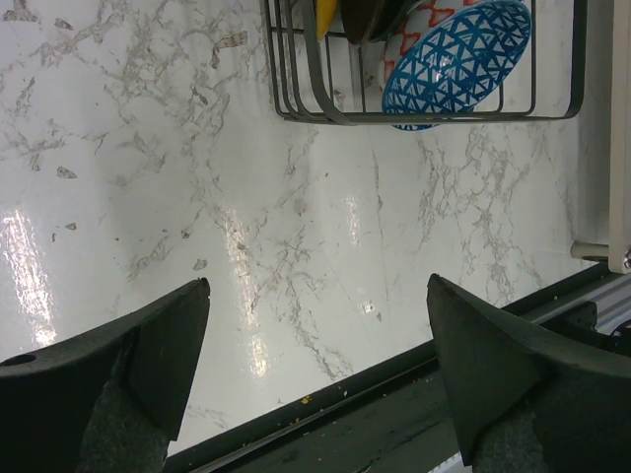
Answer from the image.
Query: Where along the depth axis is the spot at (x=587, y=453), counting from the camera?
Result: About 2.5 inches
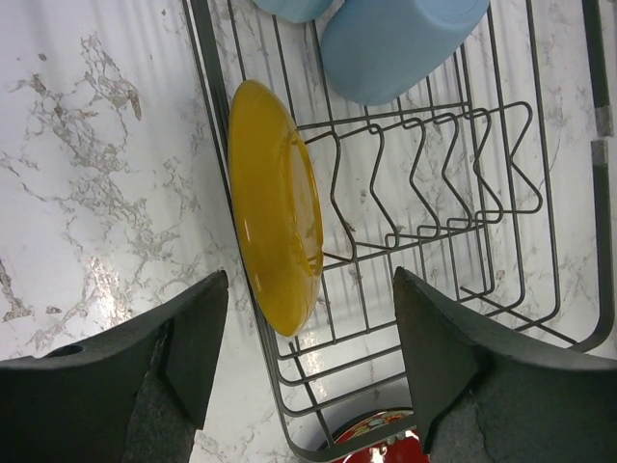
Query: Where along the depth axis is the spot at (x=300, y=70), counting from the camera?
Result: About 11.8 inches
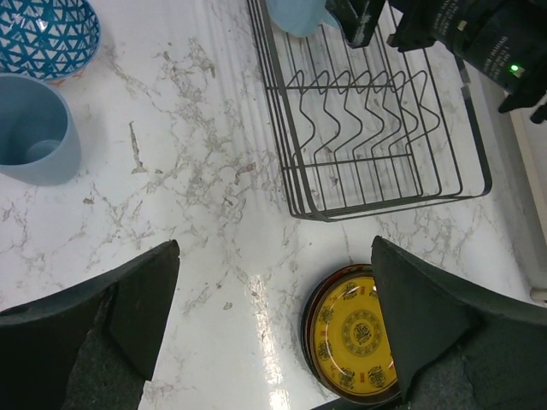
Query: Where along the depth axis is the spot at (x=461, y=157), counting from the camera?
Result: About 21.8 inches
